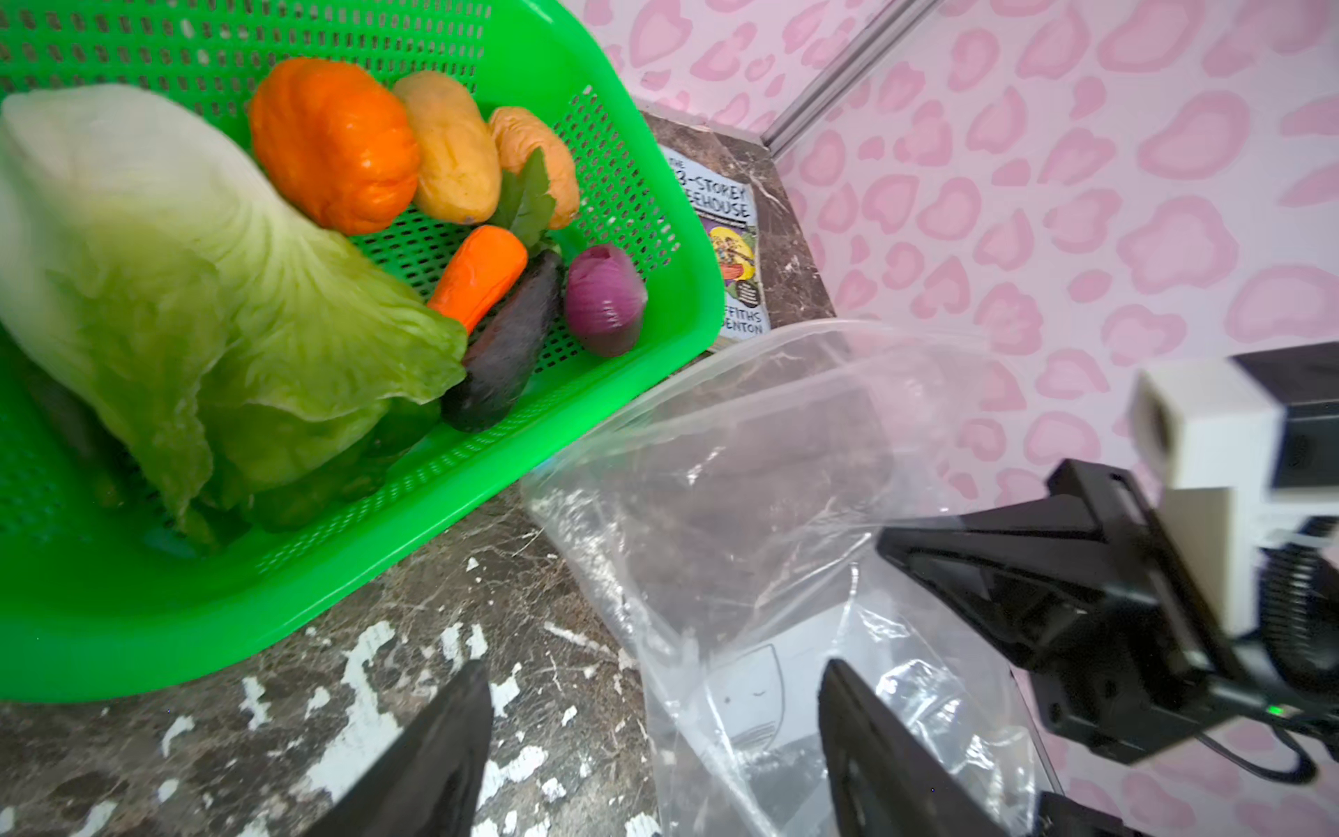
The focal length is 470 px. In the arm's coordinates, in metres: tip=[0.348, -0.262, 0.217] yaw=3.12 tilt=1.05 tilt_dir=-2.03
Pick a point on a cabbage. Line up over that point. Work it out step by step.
Cabbage: at (239, 344)
Where the gripper would land: (412, 669)
Gap right in the picture ≈ -0.094 m
Gap up in the picture ≈ 0.093 m
Picture right, in the arm's axes = (cos(yaw), sin(yaw)) = (cos(3.12), sin(3.12)) = (-1.000, 0.022)
Picture up, in the arm's axes = (-sin(yaw), cos(yaw)) = (-0.022, -1.000)
Move = gap right × picture right + gap up × picture up = -0.094 × (-1.000, 0.022) + 0.093 × (-0.022, -1.000) = (0.092, -0.095) m
Target = tip + move = (0.348, -0.262) + (0.092, -0.095) = (0.440, -0.357) m
Distance to move = √(0.092² + (-0.095)²) = 0.132 m
Lined up before moving (within 0.02 m)? 0.132 ≥ 0.02, so no
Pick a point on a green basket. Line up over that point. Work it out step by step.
Green basket: at (123, 617)
Where the gripper would land: (412, 669)
Gap right in the picture ≈ -0.099 m
Gap up in the picture ≈ 0.016 m
Picture right, in the arm's axes = (cos(yaw), sin(yaw)) = (cos(3.12), sin(3.12)) = (-1.000, 0.022)
Picture up, in the arm's axes = (-sin(yaw), cos(yaw)) = (-0.022, -1.000)
Move = gap right × picture right + gap up × picture up = -0.099 × (-1.000, 0.022) + 0.016 × (-0.022, -1.000) = (0.099, -0.018) m
Target = tip + move = (0.348, -0.262) + (0.099, -0.018) = (0.447, -0.280) m
Distance to move = √(0.099² + (-0.018)²) = 0.101 m
Lined up before moving (within 0.02 m)? 0.101 ≥ 0.02, so no
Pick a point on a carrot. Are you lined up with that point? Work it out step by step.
Carrot: at (485, 268)
Where the gripper would land: (412, 669)
Gap right in the picture ≈ -0.009 m, after correcting for the viewing angle (in raw pixels, the point is right of the landing spot)
Gap up in the picture ≈ 0.211 m
Picture right, in the arm's axes = (cos(yaw), sin(yaw)) = (cos(3.12), sin(3.12)) = (-1.000, 0.022)
Picture up, in the arm's axes = (-sin(yaw), cos(yaw)) = (-0.022, -1.000)
Move = gap right × picture right + gap up × picture up = -0.009 × (-1.000, 0.022) + 0.211 × (-0.022, -1.000) = (0.004, -0.211) m
Target = tip + move = (0.348, -0.262) + (0.004, -0.211) = (0.352, -0.473) m
Distance to move = √(0.004² + (-0.211)²) = 0.211 m
Lined up (within 0.02 m)? 0.211 ≥ 0.02, so no
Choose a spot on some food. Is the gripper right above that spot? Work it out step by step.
Food: at (332, 137)
Where the gripper would land: (412, 669)
Gap right in the picture ≈ -0.096 m
Gap up in the picture ≈ 0.220 m
Picture right, in the arm's axes = (cos(yaw), sin(yaw)) = (cos(3.12), sin(3.12)) = (-1.000, 0.022)
Picture up, in the arm's axes = (-sin(yaw), cos(yaw)) = (-0.022, -1.000)
Move = gap right × picture right + gap up × picture up = -0.096 × (-1.000, 0.022) + 0.220 × (-0.022, -1.000) = (0.091, -0.222) m
Target = tip + move = (0.348, -0.262) + (0.091, -0.222) = (0.439, -0.484) m
Distance to move = √(0.091² + (-0.222)²) = 0.240 m
Lined up (within 0.02 m)? 0.240 ≥ 0.02, so no
